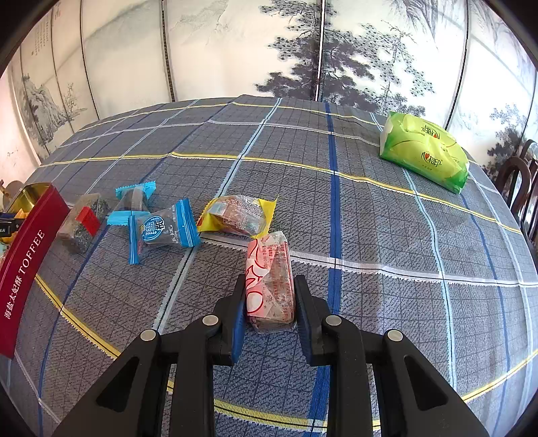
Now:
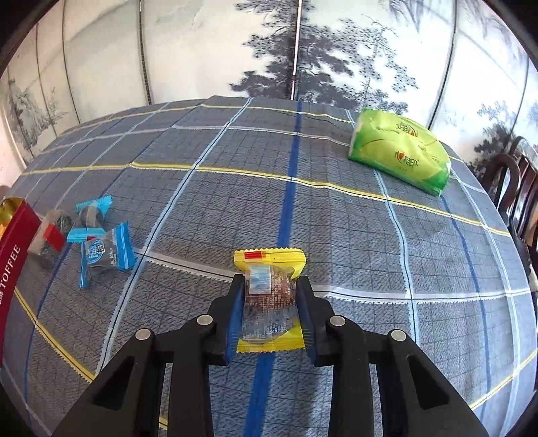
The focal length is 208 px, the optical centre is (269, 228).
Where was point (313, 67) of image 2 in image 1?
[337, 71]
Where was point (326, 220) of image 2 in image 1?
[370, 209]
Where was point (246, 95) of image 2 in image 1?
[273, 95]
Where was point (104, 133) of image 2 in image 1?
[132, 127]
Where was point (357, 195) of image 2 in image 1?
[391, 189]
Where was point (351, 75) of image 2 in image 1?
[373, 79]
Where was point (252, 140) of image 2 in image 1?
[291, 137]
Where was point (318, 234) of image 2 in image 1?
[364, 220]
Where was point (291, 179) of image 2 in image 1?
[334, 172]
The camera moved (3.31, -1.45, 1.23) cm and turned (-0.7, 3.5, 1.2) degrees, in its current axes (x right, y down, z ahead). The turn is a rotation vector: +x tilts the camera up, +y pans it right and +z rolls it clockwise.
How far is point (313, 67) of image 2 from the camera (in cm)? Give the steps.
Same point in image 1: (337, 71)
Lens distortion: too large to triangulate
Depth ≈ 41.7 cm
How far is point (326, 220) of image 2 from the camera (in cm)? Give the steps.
Same point in image 1: (370, 209)
Lens distortion: too large to triangulate
Depth ≈ 16.6 cm
